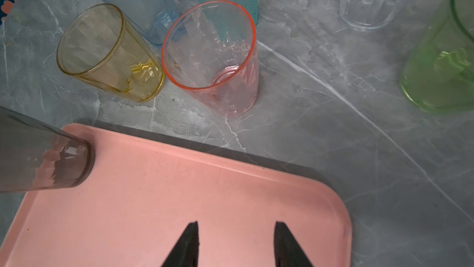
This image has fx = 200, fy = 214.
how much sideways and how much vertical for the gripper to target the tall green tumbler located at [452, 78] 156 mm to the right, 48 mm up.
Could you work out the full three-part move from my fingertips to the tray located at [90, 240]? 165 mm to the left, 135 mm down, 87 mm forward.
Say the depth of the tall green tumbler located at [452, 78]. 140 mm.
